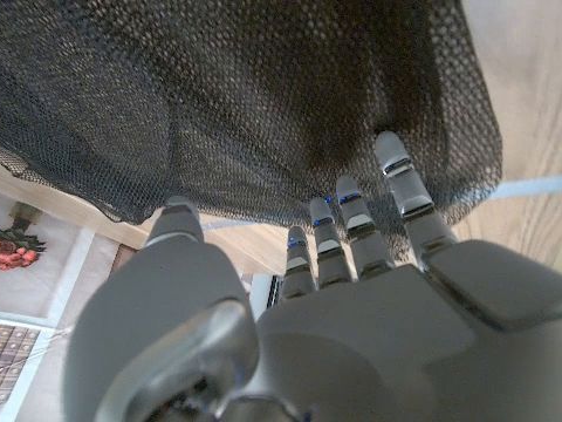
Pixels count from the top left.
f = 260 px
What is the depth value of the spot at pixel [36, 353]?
The picture puts the spot at pixel [36, 353] at a depth of 45.9 centimetres.
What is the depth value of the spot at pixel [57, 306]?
The picture puts the spot at pixel [57, 306] at a depth of 49.5 centimetres.
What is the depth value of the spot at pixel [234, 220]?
The picture puts the spot at pixel [234, 220] at a depth of 35.6 centimetres.
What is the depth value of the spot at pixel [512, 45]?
The picture puts the spot at pixel [512, 45] at a depth of 11.4 centimetres.
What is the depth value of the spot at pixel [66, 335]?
The picture puts the spot at pixel [66, 335] at a depth of 49.5 centimetres.
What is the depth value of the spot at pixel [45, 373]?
The picture puts the spot at pixel [45, 373] at a depth of 46.3 centimetres.
